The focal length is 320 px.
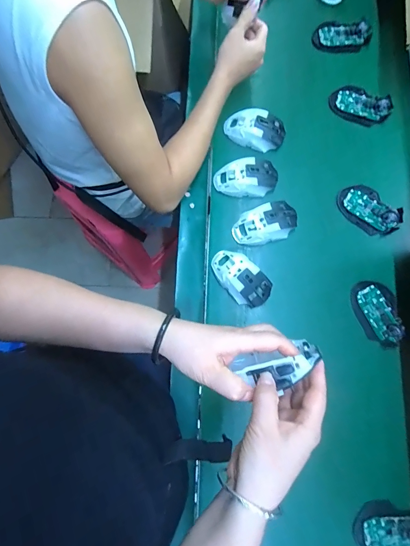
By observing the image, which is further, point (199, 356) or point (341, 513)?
point (341, 513)

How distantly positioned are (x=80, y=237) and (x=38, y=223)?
0.673 ft

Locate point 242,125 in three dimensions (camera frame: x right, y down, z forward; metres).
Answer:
(0.070, -0.280, 0.598)

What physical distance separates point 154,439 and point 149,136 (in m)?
0.397

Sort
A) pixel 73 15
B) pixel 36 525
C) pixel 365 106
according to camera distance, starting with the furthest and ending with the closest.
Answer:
pixel 365 106
pixel 73 15
pixel 36 525

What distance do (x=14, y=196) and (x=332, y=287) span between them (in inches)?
55.89

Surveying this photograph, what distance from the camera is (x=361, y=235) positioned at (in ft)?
1.915

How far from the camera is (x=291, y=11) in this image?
669 mm

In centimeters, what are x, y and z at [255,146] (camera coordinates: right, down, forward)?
(9.8, -24.5, 60.9)

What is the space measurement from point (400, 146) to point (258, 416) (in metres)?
0.595

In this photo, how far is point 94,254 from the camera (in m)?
1.408

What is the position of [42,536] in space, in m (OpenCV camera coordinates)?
(-0.113, 0.185, 0.219)

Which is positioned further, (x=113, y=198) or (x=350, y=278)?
(x=113, y=198)

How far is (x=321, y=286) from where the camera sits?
0.600 m

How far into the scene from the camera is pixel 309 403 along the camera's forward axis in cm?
29.4

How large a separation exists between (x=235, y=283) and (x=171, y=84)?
0.651 meters

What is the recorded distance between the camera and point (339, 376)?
1.817ft

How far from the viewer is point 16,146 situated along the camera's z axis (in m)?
1.520

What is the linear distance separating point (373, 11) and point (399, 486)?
2.952 ft

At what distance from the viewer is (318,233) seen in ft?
1.948

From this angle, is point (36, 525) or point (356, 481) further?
point (356, 481)

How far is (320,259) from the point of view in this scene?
0.598 metres

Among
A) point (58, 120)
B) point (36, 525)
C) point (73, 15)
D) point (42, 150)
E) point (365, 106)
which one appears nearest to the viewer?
point (36, 525)
